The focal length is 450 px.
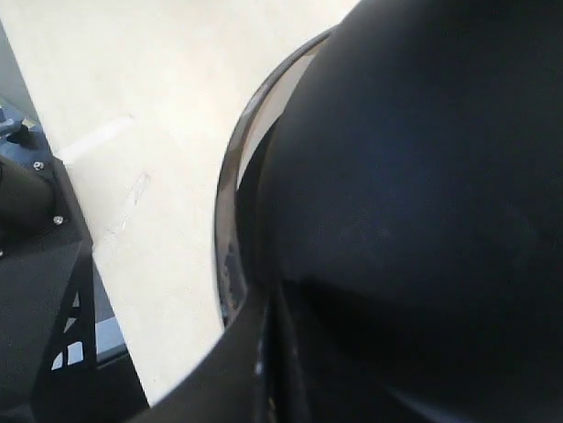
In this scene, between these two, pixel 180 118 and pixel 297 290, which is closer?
pixel 297 290

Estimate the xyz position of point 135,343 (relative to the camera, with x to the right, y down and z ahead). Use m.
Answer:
(-0.141, 0.127, 0.442)

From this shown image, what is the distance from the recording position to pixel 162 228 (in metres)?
0.47

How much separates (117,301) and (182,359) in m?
0.09

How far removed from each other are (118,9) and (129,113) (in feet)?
0.47

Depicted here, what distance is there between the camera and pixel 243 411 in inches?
2.54

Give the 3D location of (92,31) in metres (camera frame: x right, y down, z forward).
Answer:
(-0.229, -0.217, 0.539)

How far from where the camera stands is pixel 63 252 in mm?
436

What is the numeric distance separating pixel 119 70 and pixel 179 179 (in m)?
0.16

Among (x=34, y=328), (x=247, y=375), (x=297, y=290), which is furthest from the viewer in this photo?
(x=34, y=328)

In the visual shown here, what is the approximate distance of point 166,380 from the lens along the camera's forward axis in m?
0.42

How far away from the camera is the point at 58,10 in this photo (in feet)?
1.81

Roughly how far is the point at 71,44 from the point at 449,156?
0.56 metres

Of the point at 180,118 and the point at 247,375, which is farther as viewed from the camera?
the point at 180,118

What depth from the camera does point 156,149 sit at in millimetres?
491

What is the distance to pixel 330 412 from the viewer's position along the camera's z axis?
6.5cm

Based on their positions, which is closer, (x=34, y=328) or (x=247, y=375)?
(x=247, y=375)

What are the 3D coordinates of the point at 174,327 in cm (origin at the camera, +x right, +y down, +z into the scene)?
(-10.2, 11.0, 43.7)

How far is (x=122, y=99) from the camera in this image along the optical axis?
1.678 feet

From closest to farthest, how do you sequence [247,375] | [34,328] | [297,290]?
[247,375] < [297,290] < [34,328]

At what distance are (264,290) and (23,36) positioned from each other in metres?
0.59

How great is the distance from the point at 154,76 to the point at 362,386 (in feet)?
1.65

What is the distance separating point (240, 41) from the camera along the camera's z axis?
511 millimetres
